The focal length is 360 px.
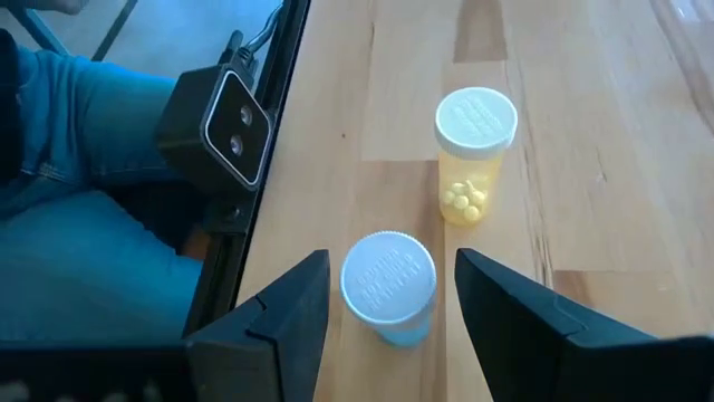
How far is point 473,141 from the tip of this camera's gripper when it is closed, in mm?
44

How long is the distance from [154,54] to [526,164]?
202.1cm

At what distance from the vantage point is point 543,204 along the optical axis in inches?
6.40

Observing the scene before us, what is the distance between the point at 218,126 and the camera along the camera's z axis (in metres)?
0.15

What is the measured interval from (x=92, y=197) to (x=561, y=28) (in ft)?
1.87

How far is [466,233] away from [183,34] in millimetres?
2038

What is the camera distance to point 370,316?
90mm

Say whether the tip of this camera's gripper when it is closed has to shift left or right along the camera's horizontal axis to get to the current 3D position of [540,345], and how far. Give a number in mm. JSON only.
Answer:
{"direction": "right", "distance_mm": 22}

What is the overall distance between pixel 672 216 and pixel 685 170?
2.5 cm

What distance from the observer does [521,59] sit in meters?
0.21

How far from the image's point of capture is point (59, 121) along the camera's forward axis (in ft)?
1.51

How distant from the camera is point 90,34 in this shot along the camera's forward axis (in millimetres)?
1875

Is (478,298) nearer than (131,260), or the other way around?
(478,298)

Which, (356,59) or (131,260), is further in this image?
(131,260)

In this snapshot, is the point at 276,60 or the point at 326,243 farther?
the point at 276,60

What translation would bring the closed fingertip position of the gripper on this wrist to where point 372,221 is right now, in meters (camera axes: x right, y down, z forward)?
(-0.007, -0.009, 0.064)

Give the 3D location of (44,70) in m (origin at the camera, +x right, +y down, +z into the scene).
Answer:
(-0.405, -0.164, 0.452)

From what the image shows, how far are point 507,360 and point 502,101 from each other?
80 millimetres

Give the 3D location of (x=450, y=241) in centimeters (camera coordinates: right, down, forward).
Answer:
(3.9, 1.8, 16.2)

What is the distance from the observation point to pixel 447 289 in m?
0.15

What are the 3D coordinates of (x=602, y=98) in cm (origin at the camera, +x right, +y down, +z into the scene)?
(12.3, -5.3, 18.5)

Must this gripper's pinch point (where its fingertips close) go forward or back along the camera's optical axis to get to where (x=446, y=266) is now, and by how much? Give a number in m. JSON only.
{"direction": "forward", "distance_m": 0.048}

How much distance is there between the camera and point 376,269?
96 mm

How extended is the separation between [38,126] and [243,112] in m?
0.44

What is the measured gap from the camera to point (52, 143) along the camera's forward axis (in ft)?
1.50

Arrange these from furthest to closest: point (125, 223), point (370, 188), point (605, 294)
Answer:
point (125, 223)
point (370, 188)
point (605, 294)

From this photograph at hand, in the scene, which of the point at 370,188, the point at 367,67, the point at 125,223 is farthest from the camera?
the point at 125,223
